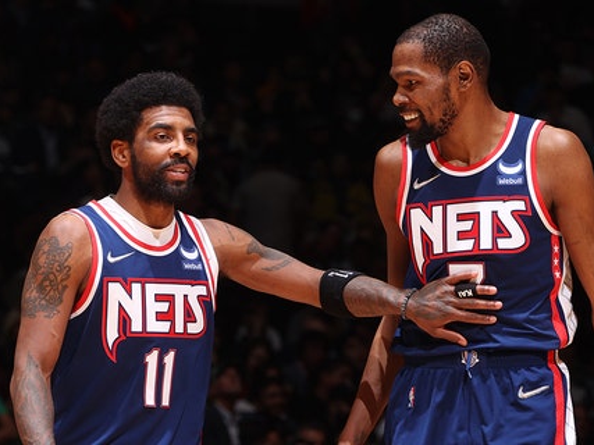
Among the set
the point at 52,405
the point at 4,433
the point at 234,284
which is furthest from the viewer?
the point at 234,284

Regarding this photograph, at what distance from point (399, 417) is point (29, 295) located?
1396 mm

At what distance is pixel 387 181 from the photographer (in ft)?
33.3

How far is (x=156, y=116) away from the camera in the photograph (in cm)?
1003

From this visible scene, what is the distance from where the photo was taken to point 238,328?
2085 cm

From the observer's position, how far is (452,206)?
960 centimetres

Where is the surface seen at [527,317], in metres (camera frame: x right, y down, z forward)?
(0.80, 0.33, 9.41)

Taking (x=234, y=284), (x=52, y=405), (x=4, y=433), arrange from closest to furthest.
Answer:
(x=52, y=405) < (x=4, y=433) < (x=234, y=284)

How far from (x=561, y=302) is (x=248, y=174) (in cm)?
1505

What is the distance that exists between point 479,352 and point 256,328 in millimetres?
11025

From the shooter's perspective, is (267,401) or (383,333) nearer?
(383,333)

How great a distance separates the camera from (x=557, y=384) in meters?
9.47

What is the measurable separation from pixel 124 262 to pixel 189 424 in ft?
2.11

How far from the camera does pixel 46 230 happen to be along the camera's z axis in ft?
31.6

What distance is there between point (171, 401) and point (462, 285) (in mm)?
1146

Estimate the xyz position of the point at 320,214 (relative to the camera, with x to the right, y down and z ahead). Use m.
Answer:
(0.21, -0.07, 24.00)

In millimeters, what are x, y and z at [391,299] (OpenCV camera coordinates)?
(343, 280, 9827)

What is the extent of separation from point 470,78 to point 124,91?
1344 millimetres

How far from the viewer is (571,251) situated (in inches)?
374

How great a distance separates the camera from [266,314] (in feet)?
69.8

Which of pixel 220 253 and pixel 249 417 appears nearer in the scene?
pixel 220 253

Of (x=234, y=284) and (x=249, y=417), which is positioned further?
(x=234, y=284)

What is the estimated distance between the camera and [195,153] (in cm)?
1009
